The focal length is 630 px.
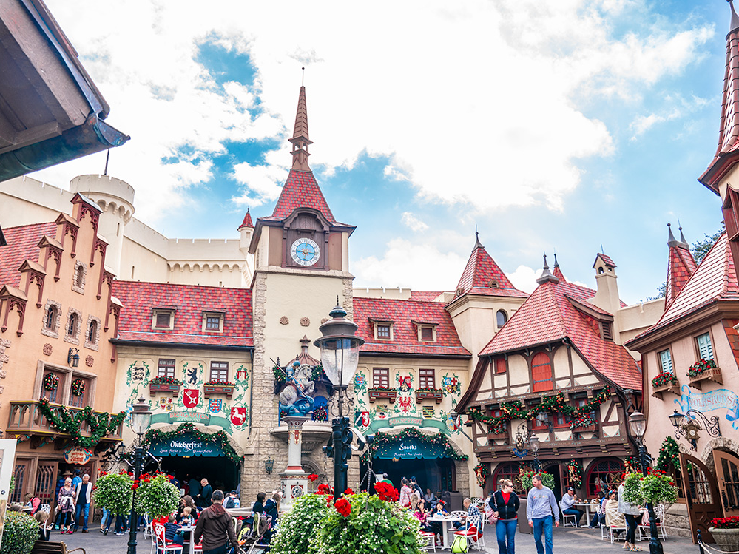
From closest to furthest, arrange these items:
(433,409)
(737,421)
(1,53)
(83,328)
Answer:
(1,53), (737,421), (83,328), (433,409)

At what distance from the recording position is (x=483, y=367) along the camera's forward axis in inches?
1113

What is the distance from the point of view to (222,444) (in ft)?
85.9

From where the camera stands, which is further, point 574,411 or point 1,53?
point 574,411

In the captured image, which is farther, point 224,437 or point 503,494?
point 224,437

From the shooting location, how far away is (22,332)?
68.5 ft

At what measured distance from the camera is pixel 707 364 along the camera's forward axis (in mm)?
17701

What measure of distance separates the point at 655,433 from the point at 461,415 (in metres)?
10.1

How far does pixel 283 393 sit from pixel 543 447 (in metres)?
10.8

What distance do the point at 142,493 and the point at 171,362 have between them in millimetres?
14696

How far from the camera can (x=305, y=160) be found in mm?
33916

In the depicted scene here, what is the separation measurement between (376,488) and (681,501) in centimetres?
1650

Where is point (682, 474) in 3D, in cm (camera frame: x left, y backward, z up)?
(-878, -1813, -555)

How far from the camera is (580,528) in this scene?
2273 centimetres

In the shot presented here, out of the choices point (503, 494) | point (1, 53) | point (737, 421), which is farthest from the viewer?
point (737, 421)

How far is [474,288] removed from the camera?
3180 cm

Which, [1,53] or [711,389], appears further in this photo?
[711,389]

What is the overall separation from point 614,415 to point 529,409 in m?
3.36

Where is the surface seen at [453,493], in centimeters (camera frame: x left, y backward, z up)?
(-310, -2353, -800)

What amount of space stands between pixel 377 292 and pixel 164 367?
2440cm

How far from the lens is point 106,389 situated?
25398mm

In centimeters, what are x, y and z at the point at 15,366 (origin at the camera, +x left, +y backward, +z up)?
(1171, -2052, -296)

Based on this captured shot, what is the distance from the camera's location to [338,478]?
7796 millimetres
